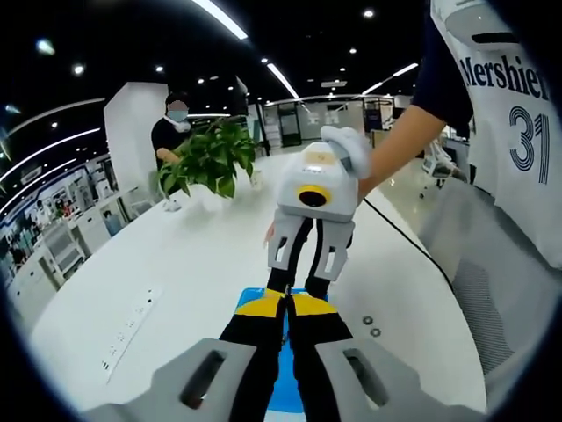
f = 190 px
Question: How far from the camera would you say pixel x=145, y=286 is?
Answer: 33.0 cm.

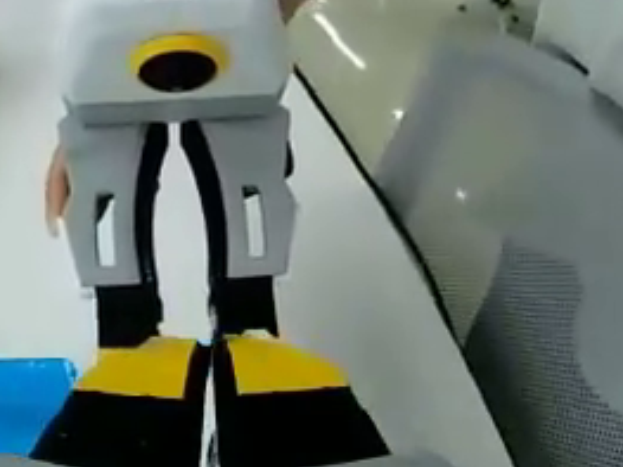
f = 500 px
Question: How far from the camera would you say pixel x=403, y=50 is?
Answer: 246.6 cm.

